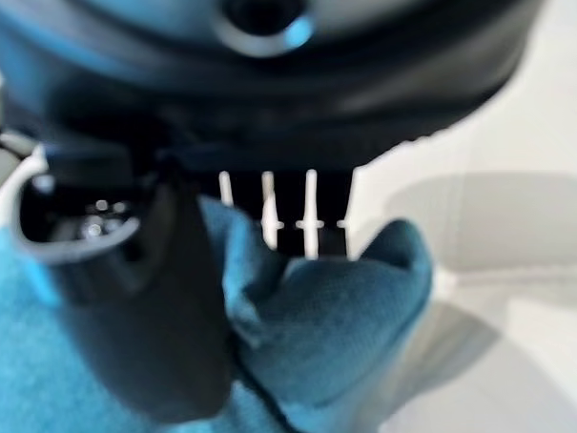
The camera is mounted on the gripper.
Prompt: Between the surface at (540,180) and the surface at (170,61), what's closest to the camera?
Response: The surface at (170,61).

Prompt: How far does the camera sit from the surface at (534,202)? Roughly is fine.
Response: 17 cm.

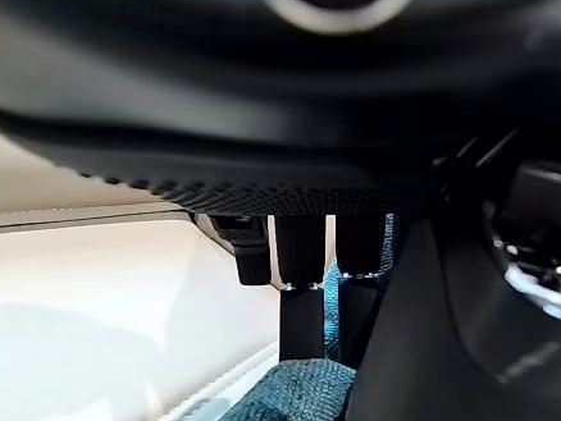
Prompt: How far does the camera sit from the surface at (181,135)? Roughly is fine.
Response: 6 cm.

